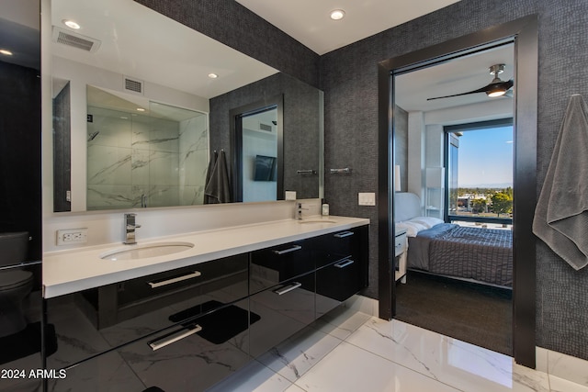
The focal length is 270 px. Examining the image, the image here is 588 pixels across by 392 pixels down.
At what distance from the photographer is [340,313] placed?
2.53 m

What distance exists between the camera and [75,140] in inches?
54.2

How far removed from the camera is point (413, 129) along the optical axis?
456cm

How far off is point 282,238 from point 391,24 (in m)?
2.05

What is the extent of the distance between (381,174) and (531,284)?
126 centimetres

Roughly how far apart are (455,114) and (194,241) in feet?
14.4

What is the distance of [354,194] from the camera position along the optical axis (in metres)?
2.63

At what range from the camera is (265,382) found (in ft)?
5.30

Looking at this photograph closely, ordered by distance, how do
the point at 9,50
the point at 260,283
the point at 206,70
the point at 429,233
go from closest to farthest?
the point at 9,50 < the point at 260,283 < the point at 206,70 < the point at 429,233

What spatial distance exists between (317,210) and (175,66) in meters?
1.81

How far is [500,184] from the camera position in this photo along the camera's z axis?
340 cm

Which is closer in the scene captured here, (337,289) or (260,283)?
(260,283)

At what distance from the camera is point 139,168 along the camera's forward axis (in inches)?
63.1

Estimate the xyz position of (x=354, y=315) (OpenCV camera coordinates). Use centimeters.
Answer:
(56, 111, 252)

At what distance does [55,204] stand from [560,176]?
2.80 meters

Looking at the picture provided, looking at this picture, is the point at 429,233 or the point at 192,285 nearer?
the point at 192,285

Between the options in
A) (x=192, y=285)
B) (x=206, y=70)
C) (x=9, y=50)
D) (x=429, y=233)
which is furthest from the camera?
(x=429, y=233)

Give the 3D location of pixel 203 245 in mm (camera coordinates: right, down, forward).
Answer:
(-489, 268, 1460)

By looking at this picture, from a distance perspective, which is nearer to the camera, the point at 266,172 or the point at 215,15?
the point at 215,15

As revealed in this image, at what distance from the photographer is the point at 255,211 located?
2.32 m

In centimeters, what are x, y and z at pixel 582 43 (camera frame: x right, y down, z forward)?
(172, -91, 161)

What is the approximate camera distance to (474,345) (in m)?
2.04

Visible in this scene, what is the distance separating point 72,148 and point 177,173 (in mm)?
544
